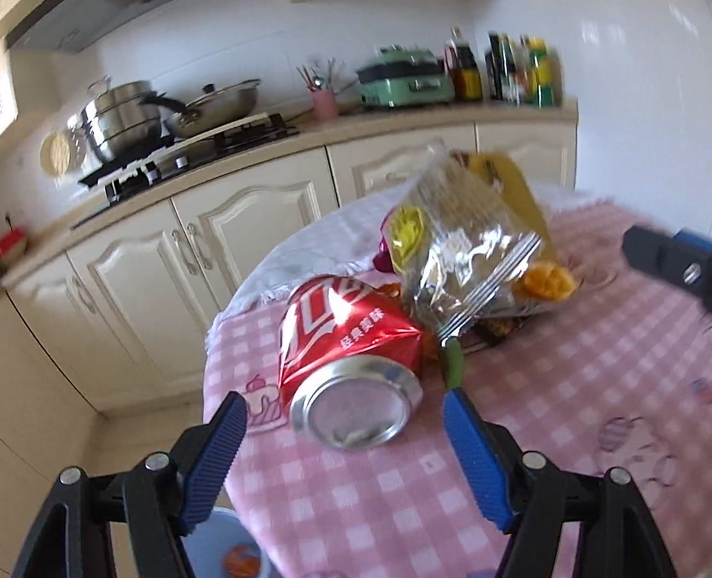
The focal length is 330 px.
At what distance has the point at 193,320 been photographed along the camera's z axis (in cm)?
91.2

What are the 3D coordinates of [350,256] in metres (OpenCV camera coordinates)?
(-0.005, -0.035, 0.344)

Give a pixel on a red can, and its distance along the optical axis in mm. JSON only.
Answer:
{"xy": [349, 364], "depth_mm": 142}

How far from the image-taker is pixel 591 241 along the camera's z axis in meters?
0.29

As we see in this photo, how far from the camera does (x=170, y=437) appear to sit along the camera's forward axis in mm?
991

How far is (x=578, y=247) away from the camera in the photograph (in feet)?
0.96

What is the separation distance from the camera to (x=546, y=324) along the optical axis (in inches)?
8.49

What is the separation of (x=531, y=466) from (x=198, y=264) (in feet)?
2.95

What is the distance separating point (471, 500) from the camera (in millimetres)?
128

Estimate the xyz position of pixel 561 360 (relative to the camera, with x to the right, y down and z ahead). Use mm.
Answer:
(139, 46, 185)

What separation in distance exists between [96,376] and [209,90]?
110.5cm

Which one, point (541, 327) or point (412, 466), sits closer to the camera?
point (412, 466)

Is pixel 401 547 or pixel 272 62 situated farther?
pixel 272 62

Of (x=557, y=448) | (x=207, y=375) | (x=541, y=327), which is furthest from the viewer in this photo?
(x=207, y=375)

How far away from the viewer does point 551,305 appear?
0.18 metres

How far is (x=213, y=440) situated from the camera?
0.08 meters

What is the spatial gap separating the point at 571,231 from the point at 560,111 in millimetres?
777

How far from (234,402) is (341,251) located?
10.58 inches
